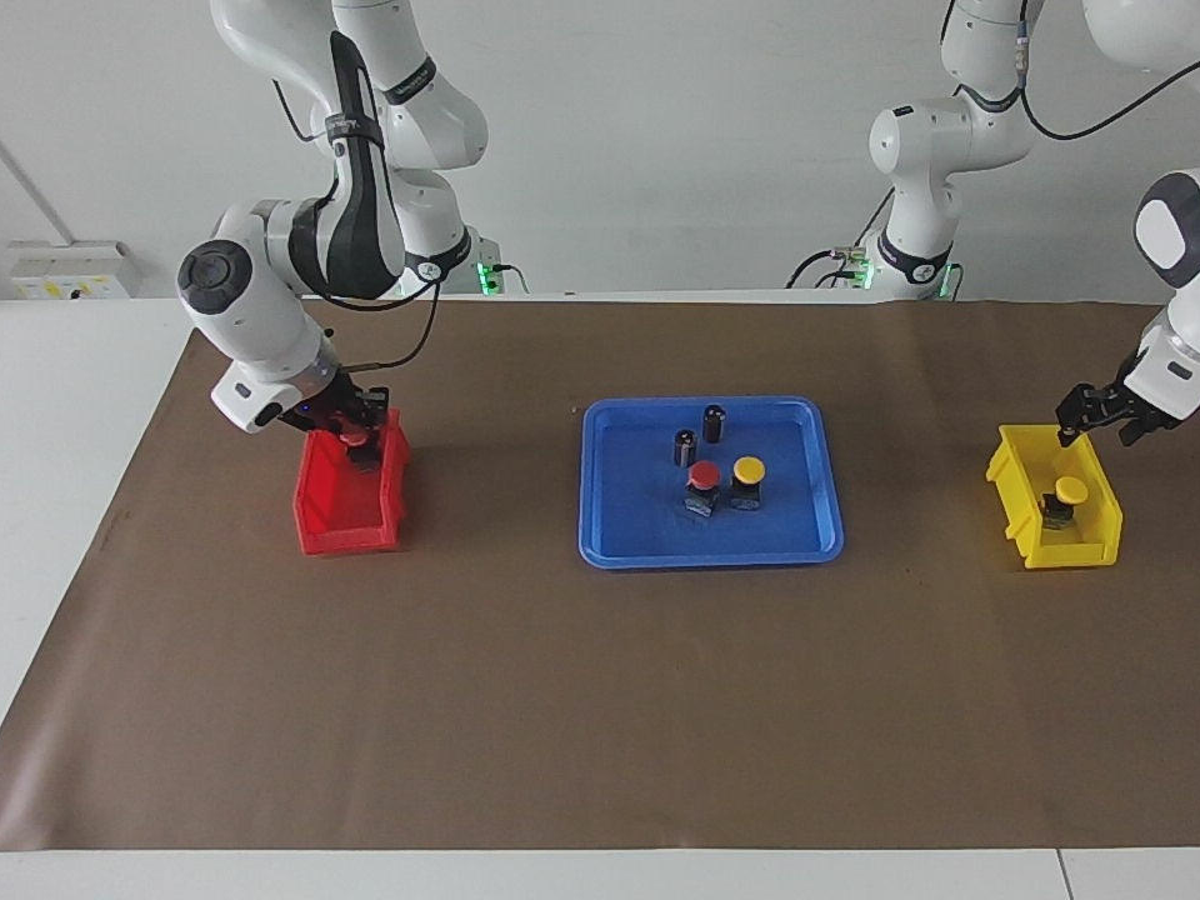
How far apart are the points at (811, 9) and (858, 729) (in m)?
1.326
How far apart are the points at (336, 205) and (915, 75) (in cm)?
131.2
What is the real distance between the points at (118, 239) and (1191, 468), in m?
2.268
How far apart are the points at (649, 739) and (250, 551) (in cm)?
55.7
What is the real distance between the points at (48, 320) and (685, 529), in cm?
105.1
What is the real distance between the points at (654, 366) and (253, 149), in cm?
115.8
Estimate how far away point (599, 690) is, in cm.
87.6
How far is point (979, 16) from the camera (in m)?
0.983
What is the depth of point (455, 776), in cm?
82.1
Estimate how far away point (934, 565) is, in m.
0.976
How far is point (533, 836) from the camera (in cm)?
78.7
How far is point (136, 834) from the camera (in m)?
0.781
